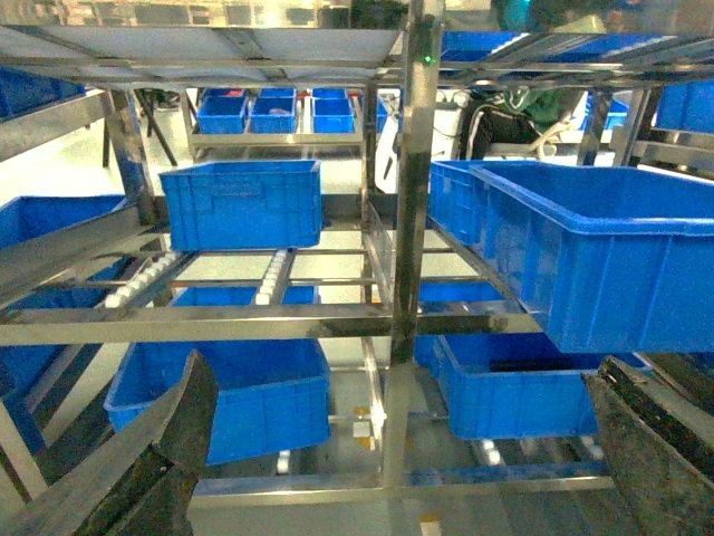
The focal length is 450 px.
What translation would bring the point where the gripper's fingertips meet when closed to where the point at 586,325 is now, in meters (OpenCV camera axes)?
(0.247, 0.033, 0.433)

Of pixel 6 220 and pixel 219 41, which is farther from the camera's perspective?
pixel 6 220

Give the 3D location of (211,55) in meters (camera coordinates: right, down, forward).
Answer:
(-0.238, -0.335, 0.671)

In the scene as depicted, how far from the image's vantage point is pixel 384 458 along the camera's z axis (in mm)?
834

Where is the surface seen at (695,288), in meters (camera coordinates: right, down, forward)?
(0.375, 0.012, 0.518)

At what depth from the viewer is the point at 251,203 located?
3.042 feet

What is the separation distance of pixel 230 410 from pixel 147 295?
0.268m

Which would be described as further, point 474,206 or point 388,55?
point 474,206

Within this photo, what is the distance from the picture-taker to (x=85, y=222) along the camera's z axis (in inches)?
40.57

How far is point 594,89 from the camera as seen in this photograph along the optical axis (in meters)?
1.163

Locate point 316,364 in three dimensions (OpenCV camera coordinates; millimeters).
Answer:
(-121, 194, 1016)

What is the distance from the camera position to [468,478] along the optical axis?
2.963 ft

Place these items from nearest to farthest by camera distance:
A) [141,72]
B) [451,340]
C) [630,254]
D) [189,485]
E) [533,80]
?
[189,485]
[630,254]
[141,72]
[533,80]
[451,340]

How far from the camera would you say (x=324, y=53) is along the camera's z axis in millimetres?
655

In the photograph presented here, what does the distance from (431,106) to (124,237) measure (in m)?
0.960

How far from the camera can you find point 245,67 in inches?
30.47

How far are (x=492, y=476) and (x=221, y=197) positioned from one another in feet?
2.585

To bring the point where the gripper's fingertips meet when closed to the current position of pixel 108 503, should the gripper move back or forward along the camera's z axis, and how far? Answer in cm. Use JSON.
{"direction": "back", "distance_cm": 3.1}

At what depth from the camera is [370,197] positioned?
1321mm

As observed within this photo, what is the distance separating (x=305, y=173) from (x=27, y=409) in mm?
684

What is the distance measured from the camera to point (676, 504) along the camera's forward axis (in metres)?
0.074

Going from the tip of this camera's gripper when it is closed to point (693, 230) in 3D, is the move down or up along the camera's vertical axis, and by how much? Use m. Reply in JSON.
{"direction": "up", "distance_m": 0.073}

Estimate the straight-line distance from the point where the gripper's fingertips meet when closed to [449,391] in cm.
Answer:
98.3

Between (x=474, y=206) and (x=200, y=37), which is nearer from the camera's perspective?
(x=200, y=37)

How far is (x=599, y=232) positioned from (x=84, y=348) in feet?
3.571

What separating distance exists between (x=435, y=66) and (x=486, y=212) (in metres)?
0.365

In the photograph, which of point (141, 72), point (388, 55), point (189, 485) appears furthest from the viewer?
point (141, 72)
